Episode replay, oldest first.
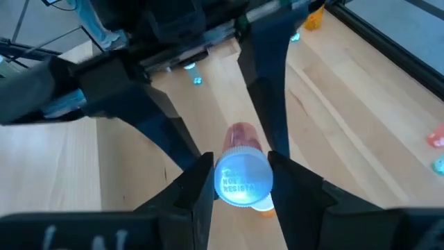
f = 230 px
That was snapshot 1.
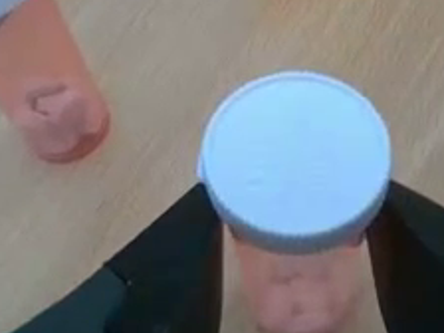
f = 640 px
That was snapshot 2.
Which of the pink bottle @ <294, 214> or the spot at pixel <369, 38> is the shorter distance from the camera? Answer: The pink bottle @ <294, 214> is nearer.
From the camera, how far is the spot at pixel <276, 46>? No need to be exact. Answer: Looks like 18 cm.
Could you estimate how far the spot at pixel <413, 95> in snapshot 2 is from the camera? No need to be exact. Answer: Somewhere near 16 cm.
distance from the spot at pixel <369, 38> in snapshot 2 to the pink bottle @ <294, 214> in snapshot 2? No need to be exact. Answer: About 10 cm apart.
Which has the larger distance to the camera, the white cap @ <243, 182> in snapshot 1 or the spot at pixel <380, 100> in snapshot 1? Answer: The farther one is the spot at pixel <380, 100> in snapshot 1.
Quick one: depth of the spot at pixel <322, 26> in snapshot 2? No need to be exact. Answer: Roughly 18 cm from the viewpoint.
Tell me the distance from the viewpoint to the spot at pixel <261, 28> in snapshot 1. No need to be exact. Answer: 11 cm or so.
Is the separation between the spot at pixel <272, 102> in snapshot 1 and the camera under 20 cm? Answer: yep
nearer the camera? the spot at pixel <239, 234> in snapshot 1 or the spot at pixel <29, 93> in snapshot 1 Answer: The closer one is the spot at pixel <29, 93> in snapshot 1.
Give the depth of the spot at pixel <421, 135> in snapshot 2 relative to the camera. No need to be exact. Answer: 15 cm, roughly.
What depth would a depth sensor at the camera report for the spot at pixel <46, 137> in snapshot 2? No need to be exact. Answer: The depth is 16 cm.
